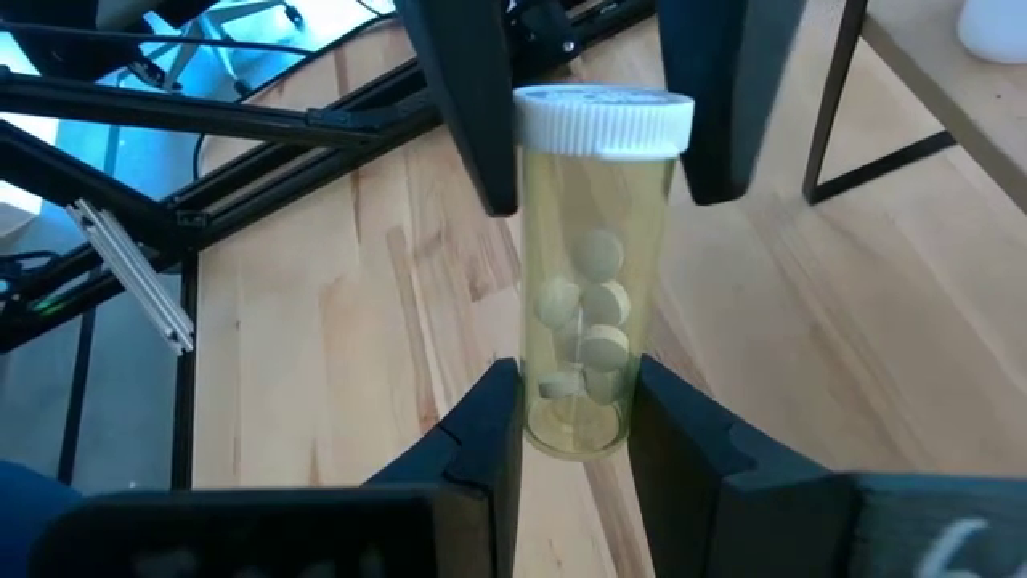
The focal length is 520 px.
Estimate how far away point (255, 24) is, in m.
2.228
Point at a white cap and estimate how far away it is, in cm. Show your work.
Position in the image: (618, 122)
Endpoints: (517, 118), (691, 126)
Apparent size = √((691 − 517)² + (126 − 118)²) = 174 px
Physical size ≈ 2.5 cm
Distance from the camera = focal length × physical size / apparent size = 520 × 2.5 / 174 = 7.5 cm
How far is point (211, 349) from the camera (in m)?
0.464
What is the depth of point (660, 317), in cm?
33.2
